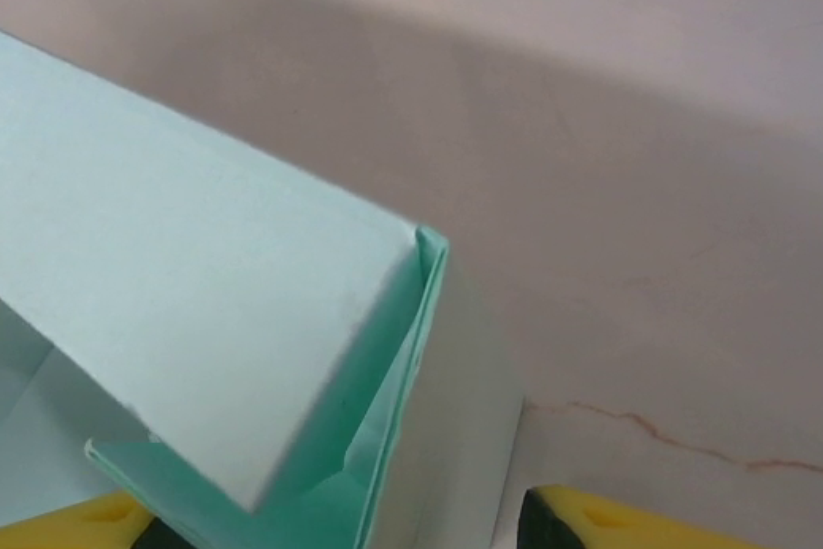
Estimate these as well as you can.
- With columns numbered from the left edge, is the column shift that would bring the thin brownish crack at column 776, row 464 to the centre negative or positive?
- negative
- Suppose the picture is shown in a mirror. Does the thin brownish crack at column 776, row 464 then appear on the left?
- yes
